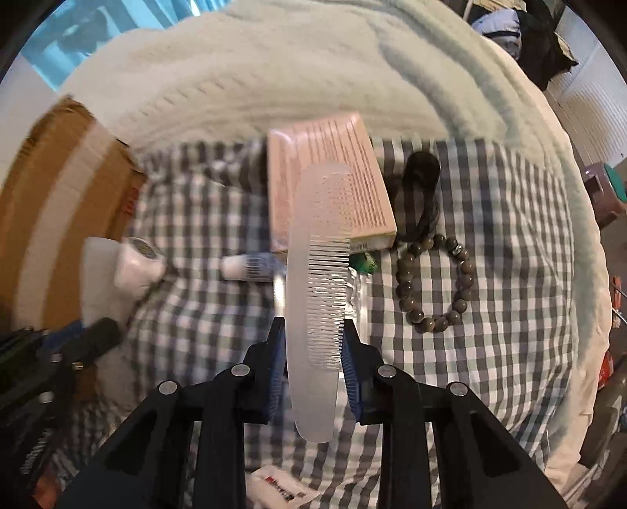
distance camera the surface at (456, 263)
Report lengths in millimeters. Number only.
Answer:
184
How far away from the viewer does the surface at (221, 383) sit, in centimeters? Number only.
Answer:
7.0
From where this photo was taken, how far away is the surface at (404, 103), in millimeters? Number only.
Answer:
201
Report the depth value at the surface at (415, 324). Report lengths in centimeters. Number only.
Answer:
17.8
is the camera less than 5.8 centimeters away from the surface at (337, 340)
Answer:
No.
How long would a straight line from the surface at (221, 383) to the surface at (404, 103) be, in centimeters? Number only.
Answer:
27.3
